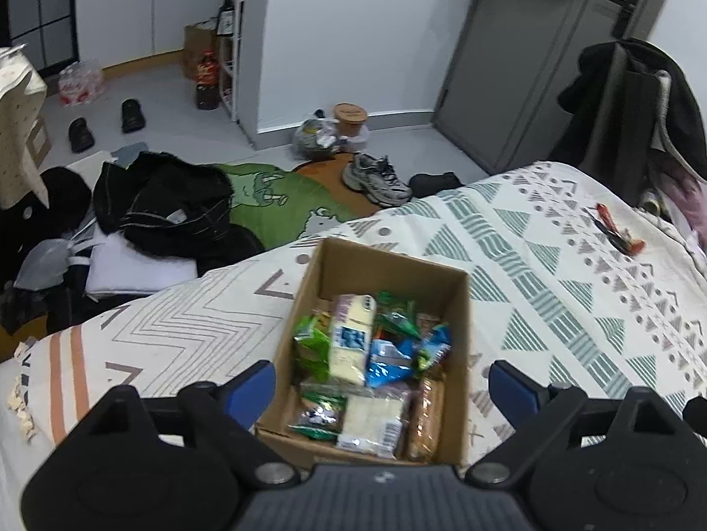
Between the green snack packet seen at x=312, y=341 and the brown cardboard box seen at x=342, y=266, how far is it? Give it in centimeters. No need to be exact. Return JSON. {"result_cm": 11}
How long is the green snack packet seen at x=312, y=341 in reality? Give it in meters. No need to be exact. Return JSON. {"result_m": 0.05}
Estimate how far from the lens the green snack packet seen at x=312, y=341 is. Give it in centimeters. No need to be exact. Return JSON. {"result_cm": 30}
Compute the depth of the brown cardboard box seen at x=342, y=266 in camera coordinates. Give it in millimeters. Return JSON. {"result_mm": 387}
